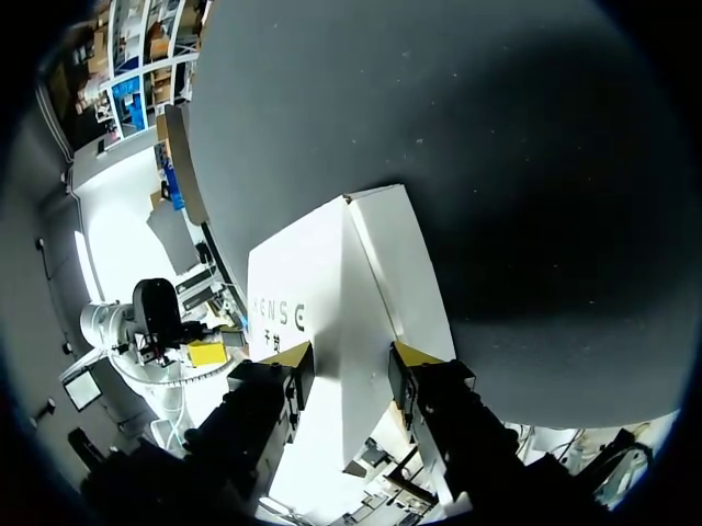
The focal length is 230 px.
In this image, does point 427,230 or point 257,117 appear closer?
point 427,230

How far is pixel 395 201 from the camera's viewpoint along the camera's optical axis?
110 mm

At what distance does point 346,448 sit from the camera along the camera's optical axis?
90mm

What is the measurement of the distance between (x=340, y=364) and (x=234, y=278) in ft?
4.331

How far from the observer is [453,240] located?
11.0 centimetres

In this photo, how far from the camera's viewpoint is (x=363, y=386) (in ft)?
0.328

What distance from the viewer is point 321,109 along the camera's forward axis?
131 millimetres

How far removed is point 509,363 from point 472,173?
11.1 centimetres

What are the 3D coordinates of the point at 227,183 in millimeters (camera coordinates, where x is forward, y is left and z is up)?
(350, 224, 142)

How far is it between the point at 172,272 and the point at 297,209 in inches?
127.51

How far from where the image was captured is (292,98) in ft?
0.476

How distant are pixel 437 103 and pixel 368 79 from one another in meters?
0.044

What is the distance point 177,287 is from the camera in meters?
1.132

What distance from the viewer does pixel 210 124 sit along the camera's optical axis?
32.3 cm

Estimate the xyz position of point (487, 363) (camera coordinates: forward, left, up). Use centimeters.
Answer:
(12.1, -8.7, -6.4)

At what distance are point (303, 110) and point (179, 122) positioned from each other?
2301 mm

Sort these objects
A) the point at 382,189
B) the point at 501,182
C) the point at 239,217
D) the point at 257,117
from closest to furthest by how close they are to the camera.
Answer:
the point at 501,182 < the point at 382,189 < the point at 257,117 < the point at 239,217

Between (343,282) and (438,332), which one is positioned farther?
(438,332)

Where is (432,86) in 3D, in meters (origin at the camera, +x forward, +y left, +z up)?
(0.078, -0.036, 0.081)

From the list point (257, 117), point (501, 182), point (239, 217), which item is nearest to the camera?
point (501, 182)

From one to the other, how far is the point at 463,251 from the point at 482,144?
2.12 inches

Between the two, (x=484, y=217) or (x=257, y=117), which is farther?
(x=257, y=117)

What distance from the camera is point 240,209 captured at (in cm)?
34.2
